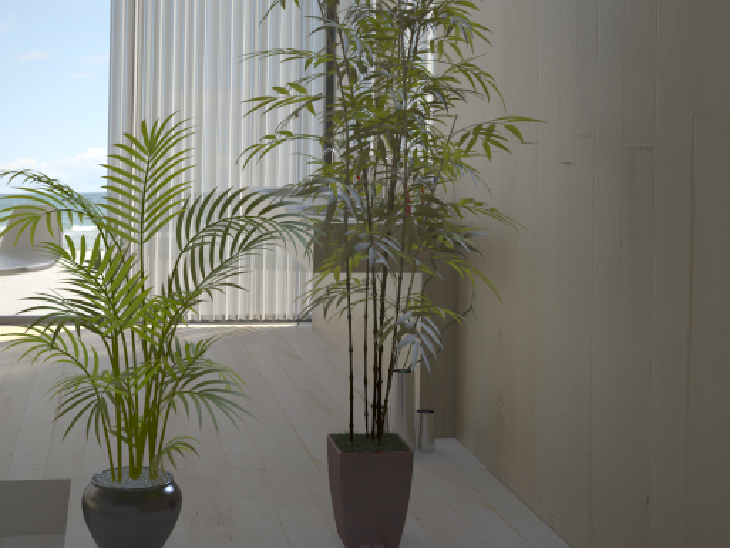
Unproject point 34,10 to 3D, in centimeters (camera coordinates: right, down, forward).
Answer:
(-443, -351, 1645)

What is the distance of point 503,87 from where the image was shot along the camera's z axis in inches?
160

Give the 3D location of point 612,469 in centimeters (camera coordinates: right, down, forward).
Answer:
(62, 48, 327)

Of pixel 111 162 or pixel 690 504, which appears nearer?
pixel 690 504

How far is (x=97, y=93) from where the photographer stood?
16740 mm

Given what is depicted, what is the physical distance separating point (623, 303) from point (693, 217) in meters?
0.44

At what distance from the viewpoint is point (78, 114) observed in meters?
16.7

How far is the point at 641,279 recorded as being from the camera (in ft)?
10.1

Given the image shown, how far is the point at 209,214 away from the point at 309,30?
3.75m

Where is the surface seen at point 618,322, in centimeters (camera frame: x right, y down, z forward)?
(63, 12, 321)

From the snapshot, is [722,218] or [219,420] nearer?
[722,218]

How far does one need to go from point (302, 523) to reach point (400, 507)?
359 mm

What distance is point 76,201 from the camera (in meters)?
3.14

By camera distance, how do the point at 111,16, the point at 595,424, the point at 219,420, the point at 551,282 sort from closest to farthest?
the point at 595,424, the point at 551,282, the point at 219,420, the point at 111,16

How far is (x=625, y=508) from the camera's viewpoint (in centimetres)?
320

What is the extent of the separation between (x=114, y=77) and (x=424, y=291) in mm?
2854

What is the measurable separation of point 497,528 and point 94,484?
1.15 metres

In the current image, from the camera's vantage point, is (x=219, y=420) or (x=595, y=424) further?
(x=219, y=420)

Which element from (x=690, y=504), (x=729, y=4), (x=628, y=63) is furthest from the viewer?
(x=628, y=63)

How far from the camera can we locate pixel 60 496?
4034mm

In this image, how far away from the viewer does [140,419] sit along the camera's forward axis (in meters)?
3.58

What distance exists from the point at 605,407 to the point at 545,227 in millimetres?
625

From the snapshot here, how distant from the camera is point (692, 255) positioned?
280 cm
